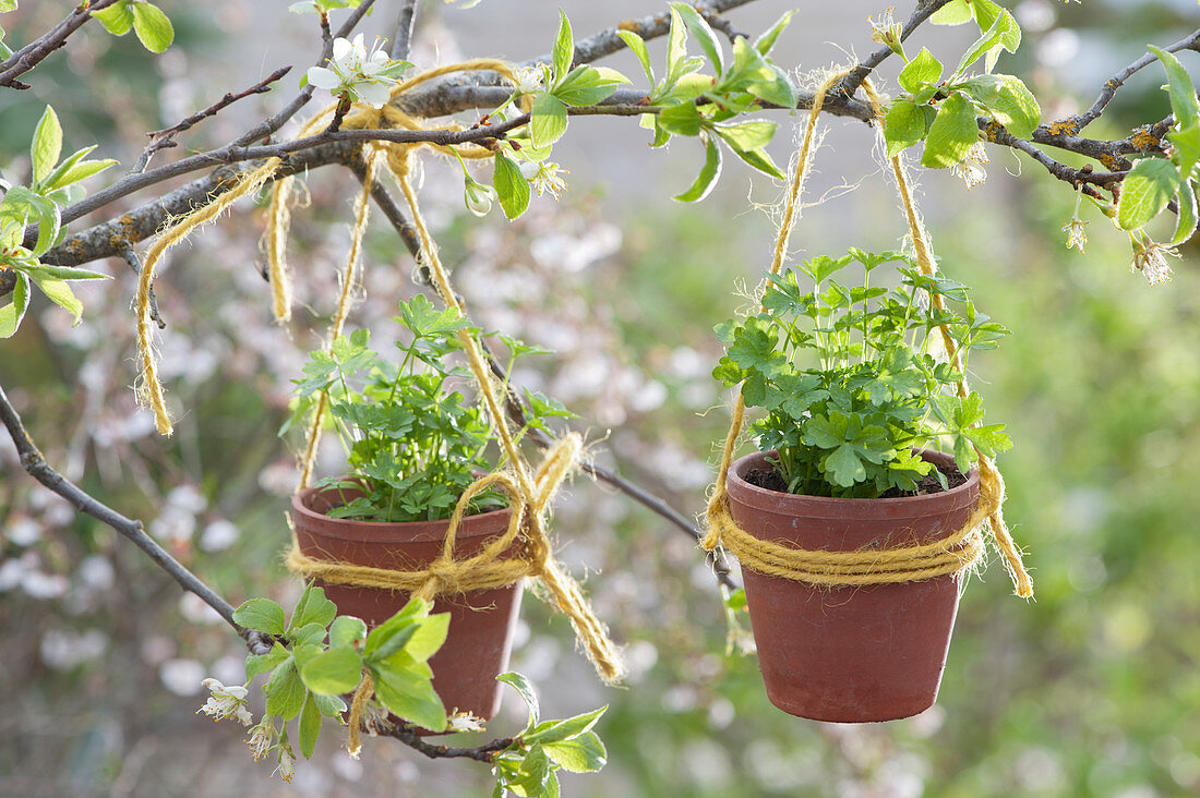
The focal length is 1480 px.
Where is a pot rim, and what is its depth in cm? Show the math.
Position in the image: (844, 504)
Opposite edges: (728, 487), (976, 499)
Size in pixels = sqrt((976 - 728)**2 + (499 - 487)**2) = 248 px
True size ~ 10.1 cm
Depth = focal length * true size / size in pixels = 1480 * 10.1 / 248 = 60.3 cm
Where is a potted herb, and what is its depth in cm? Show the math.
Position in the image: (856, 476)
Opposite edges: (850, 722), (861, 253)
Size in pixels = sqrt((861 - 850)**2 + (722 - 253)**2) = 469 px
True size ~ 19.6 cm
Depth = focal length * true size / size in pixels = 1480 * 19.6 / 469 = 61.9 cm
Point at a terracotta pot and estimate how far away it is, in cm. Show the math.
Position in the image: (851, 620)
Opposite edges: (771, 452), (871, 718)
Size in pixels = sqrt((871 - 771)**2 + (718 - 452)**2) = 284 px
True size ~ 11.9 cm
Depth = focal length * true size / size in pixels = 1480 * 11.9 / 284 = 62.0 cm
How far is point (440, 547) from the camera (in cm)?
64.1
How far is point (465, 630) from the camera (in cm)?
66.2
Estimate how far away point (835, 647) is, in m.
0.62
